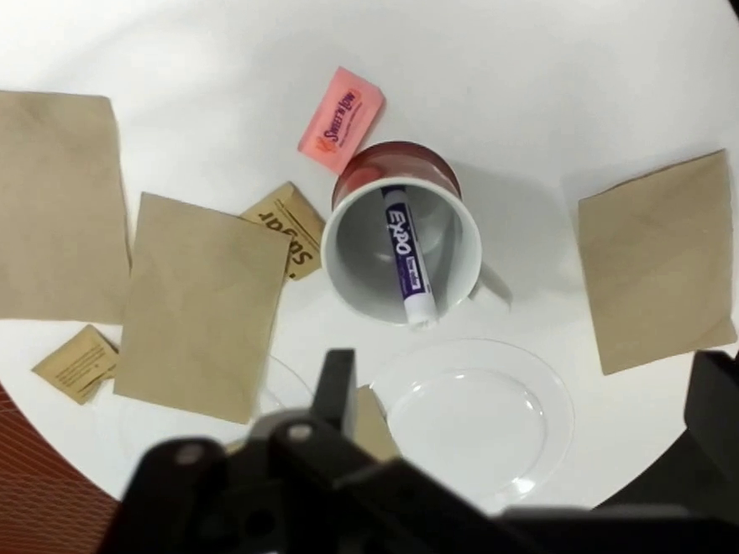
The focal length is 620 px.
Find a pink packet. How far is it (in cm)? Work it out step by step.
Location: (340, 121)
Endpoints: (317, 162), (364, 80)
Span in pixels = sqrt((364 - 317)^2 + (162 - 80)^2) = 95 px
Actual span: about 6.1 cm
Depth = focal length * actual span / span in pixels = 620 * 6.1 / 95 = 39.8 cm
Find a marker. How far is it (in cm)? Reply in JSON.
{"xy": [403, 243], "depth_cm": 37.3}
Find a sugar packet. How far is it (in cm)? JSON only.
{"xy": [290, 231], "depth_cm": 43.4}
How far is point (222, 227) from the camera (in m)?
0.432
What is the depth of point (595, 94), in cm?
40.1
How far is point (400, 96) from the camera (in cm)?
39.6
